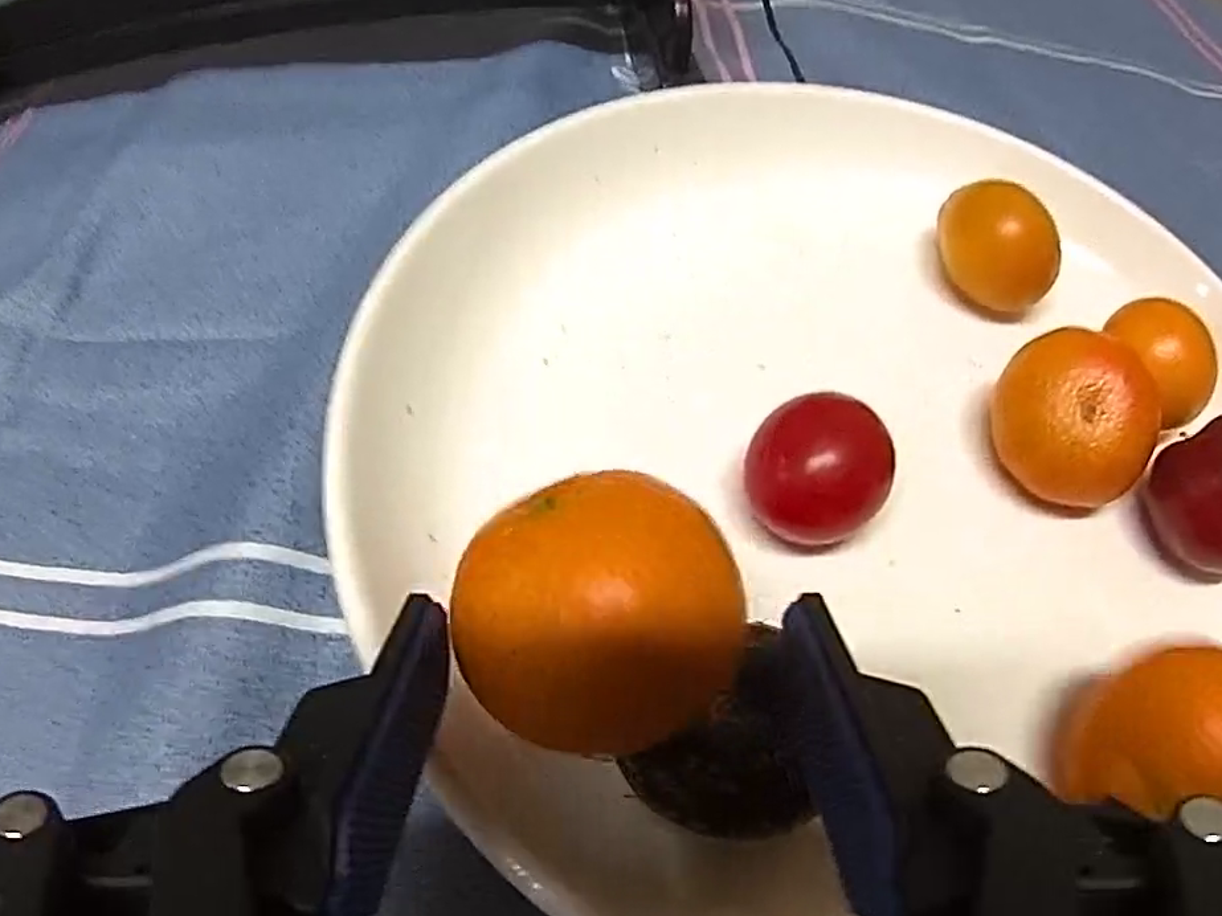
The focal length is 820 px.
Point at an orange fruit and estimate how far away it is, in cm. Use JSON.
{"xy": [597, 621], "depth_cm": 10.0}
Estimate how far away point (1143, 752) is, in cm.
11.0
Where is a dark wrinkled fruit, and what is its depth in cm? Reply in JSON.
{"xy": [723, 777], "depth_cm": 11.9}
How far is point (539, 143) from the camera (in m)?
0.210
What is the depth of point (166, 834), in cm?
6.4
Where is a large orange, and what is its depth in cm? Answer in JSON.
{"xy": [1186, 723], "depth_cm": 10.7}
